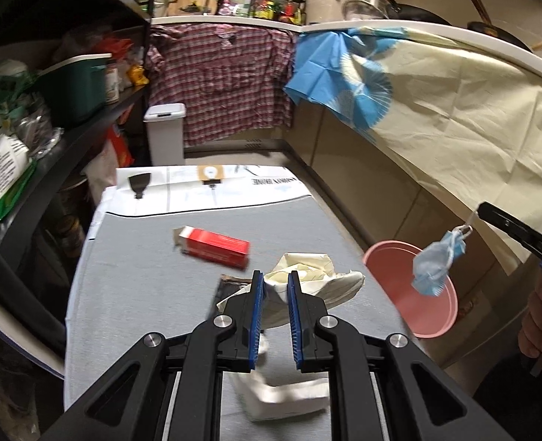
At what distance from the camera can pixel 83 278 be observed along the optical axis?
0.239m

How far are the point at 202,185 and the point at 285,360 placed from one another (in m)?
0.371

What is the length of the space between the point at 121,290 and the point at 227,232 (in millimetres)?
199

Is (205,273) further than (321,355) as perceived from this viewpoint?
Yes

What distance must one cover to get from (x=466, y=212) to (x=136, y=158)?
128.5cm

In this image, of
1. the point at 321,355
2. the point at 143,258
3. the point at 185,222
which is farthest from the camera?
the point at 185,222

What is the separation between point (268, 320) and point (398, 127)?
597 millimetres

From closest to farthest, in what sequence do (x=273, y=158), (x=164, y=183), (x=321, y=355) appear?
(x=321, y=355) < (x=164, y=183) < (x=273, y=158)

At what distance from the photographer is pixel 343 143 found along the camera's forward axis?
2.790 ft

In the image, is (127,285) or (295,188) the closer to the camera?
(127,285)

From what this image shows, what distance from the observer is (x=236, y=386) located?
0.197 meters

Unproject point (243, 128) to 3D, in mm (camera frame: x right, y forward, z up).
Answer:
(-156, 1232, 521)

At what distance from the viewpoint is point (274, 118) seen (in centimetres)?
124.7

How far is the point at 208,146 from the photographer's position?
1.281 meters

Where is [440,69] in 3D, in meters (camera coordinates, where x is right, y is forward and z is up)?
(0.400, 0.341, 0.361)

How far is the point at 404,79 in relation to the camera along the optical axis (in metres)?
0.442

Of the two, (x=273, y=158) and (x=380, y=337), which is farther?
(x=273, y=158)

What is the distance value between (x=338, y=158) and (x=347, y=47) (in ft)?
1.547

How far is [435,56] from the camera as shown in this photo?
33.7cm

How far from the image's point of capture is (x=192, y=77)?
3.130 ft

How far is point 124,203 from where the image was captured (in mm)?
397

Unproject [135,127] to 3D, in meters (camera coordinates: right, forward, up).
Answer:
(-0.685, 0.945, 0.468)

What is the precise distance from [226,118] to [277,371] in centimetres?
122.4
